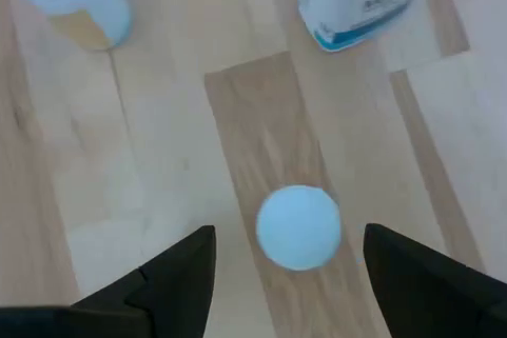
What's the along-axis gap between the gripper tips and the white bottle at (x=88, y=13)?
64 millimetres.

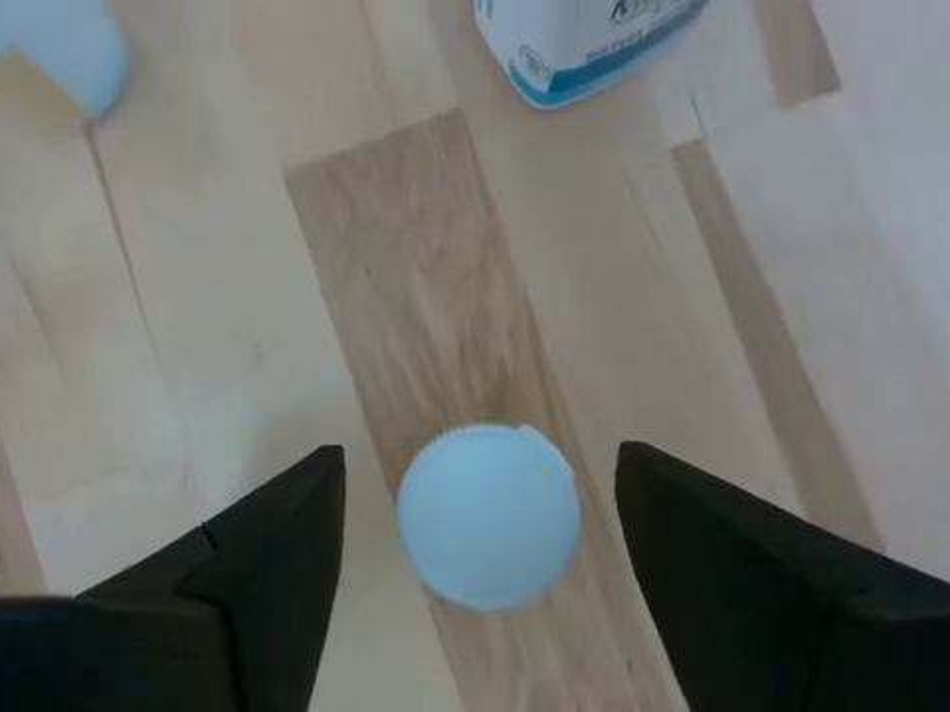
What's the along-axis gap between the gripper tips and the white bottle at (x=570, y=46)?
43 millimetres.

